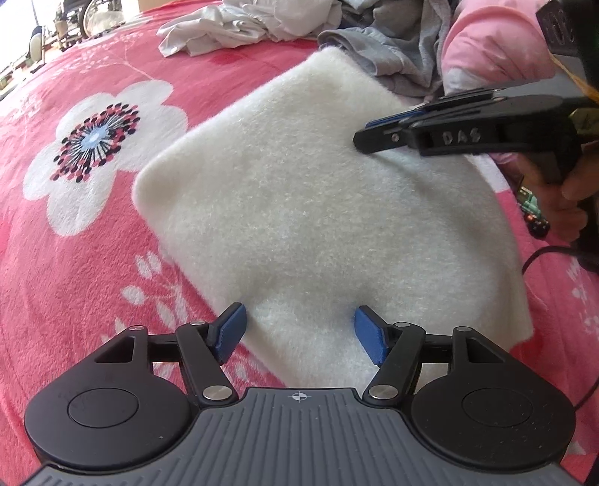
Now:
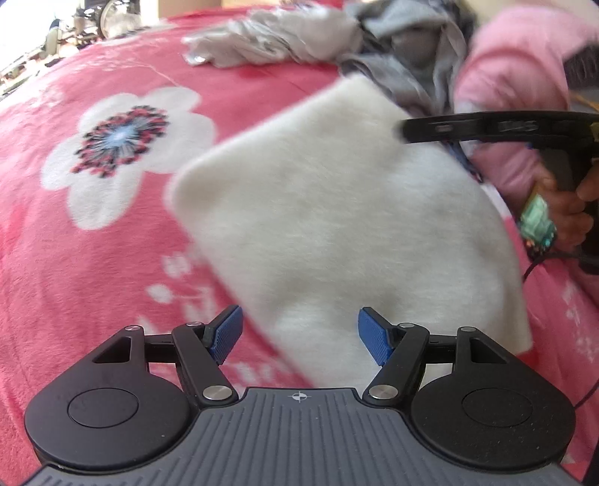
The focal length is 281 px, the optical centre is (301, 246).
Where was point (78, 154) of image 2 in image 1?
[56, 161]
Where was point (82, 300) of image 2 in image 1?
[64, 307]
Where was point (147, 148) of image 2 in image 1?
[120, 147]
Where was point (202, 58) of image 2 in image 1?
[175, 48]
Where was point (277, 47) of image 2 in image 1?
[252, 28]
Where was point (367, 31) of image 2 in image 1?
[345, 3]
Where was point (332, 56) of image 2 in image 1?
[310, 31]
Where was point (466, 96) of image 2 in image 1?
[453, 62]
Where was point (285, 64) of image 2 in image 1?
[261, 44]
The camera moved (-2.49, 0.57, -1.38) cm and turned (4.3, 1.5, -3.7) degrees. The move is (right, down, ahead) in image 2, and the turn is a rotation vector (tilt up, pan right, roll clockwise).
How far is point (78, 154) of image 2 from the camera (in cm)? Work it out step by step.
In image 1: (56, 161)
Lens distortion: too large to triangulate
Depth by eye ~ 22.7 cm
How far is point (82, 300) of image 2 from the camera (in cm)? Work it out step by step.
In image 1: (64, 307)
Lens distortion: too large to triangulate
Depth by eye ~ 15.9 cm
